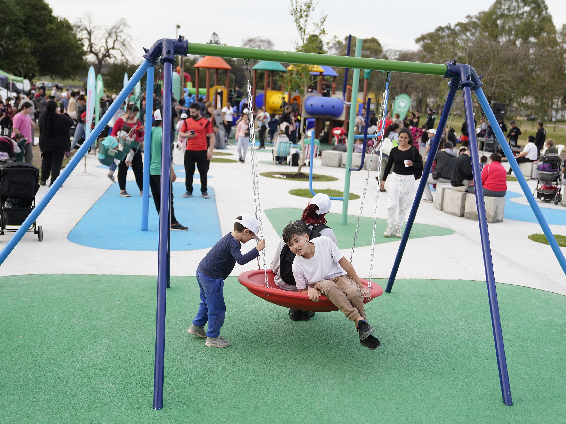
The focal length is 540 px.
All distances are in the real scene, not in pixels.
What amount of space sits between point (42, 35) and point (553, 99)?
45463 mm

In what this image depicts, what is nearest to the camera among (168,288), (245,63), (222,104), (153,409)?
(153,409)

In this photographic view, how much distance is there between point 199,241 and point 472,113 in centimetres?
451

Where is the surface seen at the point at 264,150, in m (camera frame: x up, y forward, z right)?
(2.62, 23.02, -0.77)

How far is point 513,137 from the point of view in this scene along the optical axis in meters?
25.4

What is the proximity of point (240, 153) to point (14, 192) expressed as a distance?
1133 centimetres

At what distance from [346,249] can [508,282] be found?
2103 millimetres

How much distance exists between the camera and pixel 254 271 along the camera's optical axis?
4.64 metres

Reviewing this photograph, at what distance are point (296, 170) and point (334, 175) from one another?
144 cm

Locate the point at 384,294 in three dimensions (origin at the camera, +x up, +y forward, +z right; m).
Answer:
(-0.88, 5.75, 1.09)

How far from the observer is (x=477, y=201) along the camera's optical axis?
388 centimetres

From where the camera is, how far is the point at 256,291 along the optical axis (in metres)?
3.94

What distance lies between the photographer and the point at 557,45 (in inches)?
1632

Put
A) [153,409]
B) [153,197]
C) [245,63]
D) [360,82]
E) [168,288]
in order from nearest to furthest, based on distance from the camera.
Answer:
1. [153,409]
2. [245,63]
3. [168,288]
4. [153,197]
5. [360,82]

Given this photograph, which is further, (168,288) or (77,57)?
(77,57)

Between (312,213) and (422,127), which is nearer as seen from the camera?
(312,213)

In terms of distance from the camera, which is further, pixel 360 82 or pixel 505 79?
pixel 360 82

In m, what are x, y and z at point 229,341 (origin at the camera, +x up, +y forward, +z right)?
(-1.04, 4.34, -0.43)

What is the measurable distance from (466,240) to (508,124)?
3685 centimetres

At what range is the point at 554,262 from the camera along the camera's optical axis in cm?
743

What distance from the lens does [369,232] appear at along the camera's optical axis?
8.76 metres

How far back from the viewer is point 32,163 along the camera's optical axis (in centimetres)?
1314

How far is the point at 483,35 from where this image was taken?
42781mm
